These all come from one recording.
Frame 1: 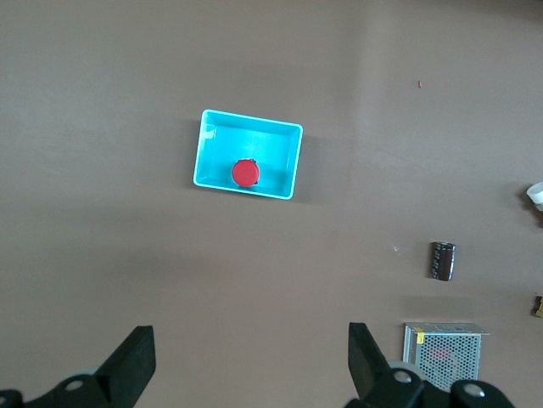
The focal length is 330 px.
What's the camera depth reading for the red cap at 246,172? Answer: approximately 45.7 centimeters
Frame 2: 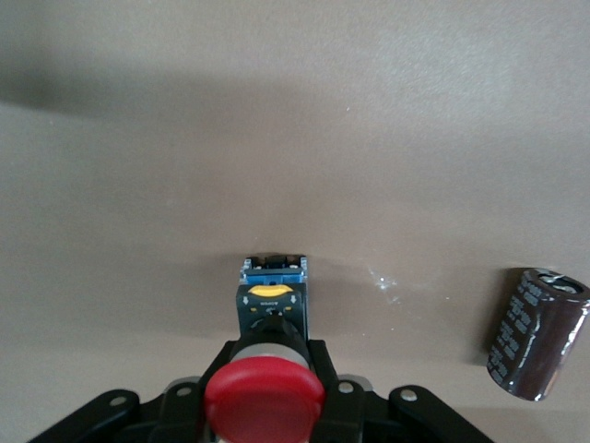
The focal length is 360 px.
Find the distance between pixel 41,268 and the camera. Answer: approximately 17.2 centimeters
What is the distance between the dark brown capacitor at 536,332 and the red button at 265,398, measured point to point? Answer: approximately 13.8 centimeters
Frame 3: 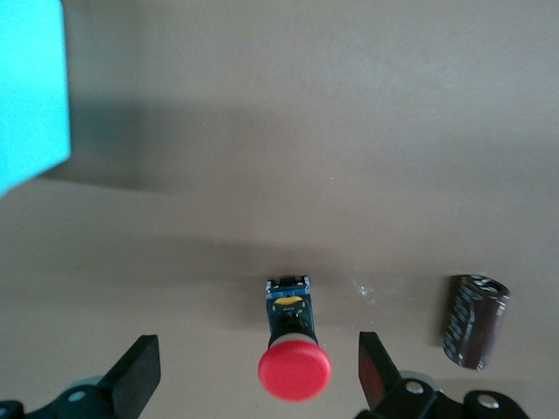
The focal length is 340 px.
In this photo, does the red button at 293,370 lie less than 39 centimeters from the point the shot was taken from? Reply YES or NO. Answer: YES
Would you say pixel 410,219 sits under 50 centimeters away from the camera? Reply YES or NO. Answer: YES
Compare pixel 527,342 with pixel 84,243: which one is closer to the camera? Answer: pixel 84,243
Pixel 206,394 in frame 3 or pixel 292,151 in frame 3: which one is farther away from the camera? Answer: pixel 206,394 in frame 3
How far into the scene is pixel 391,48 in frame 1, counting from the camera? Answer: approximately 52.6 centimeters
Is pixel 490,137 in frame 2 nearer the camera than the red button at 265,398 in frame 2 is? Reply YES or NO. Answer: NO
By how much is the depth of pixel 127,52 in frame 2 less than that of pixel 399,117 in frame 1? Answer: 39.8 centimeters
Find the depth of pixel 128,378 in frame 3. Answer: approximately 12.0 centimeters
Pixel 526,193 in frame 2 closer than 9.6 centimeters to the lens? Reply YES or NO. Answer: NO
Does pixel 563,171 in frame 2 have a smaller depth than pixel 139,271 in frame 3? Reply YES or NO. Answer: YES
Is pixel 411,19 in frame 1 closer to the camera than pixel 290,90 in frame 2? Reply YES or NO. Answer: NO
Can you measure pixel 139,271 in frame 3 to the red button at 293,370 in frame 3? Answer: approximately 13.0 centimeters
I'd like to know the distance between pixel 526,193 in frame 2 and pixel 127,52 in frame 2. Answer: approximately 18.4 centimeters
